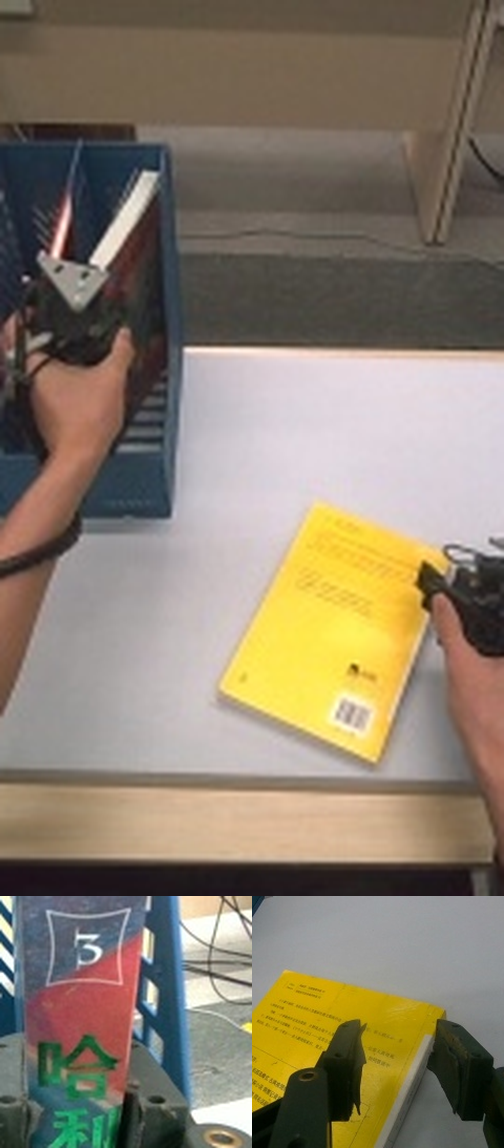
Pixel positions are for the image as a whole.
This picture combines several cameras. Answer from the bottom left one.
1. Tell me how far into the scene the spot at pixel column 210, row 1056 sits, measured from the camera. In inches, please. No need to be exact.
The camera is 60 in from the spot at pixel column 210, row 1056.
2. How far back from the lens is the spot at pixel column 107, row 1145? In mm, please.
Somewhere near 82 mm.
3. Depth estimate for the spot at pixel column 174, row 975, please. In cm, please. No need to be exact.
Estimated at 15 cm.
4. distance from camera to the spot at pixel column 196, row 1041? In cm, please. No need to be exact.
Looks like 158 cm.
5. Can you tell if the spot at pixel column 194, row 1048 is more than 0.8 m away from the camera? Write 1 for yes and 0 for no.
1
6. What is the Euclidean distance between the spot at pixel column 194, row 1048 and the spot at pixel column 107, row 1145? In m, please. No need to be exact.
About 1.49 m apart.
